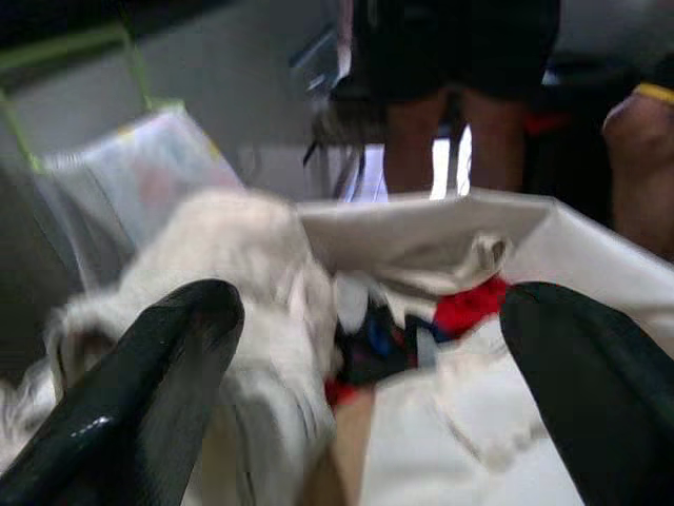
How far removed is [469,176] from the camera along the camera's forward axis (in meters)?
1.11

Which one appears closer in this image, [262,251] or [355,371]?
[262,251]

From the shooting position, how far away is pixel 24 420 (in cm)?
21.0

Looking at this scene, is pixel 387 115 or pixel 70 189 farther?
pixel 387 115

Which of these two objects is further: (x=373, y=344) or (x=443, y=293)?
(x=443, y=293)

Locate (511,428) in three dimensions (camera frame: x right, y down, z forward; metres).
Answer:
(0.087, 0.092, 0.225)

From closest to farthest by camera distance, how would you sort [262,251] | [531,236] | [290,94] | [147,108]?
[262,251] < [531,236] < [147,108] < [290,94]

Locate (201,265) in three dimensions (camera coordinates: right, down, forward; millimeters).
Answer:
(-74, 7, 223)

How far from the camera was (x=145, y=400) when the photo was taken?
0.198 ft

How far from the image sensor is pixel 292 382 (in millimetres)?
158

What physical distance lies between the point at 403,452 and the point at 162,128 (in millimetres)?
401

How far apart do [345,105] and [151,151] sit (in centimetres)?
74.0

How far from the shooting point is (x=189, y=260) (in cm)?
23.3

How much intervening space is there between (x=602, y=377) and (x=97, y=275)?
44.8 centimetres

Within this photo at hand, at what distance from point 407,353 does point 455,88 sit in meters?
0.68

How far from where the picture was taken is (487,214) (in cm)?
39.1

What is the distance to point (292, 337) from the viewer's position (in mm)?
186

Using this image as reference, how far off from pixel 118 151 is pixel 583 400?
1.430ft

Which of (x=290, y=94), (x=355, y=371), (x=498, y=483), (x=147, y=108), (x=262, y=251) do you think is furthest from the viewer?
(x=290, y=94)

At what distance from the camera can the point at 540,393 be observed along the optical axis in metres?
0.09

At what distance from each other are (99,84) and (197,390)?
1.561ft

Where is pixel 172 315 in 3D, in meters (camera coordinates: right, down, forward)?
(-0.031, 0.011, 0.077)

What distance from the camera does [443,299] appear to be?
401 mm
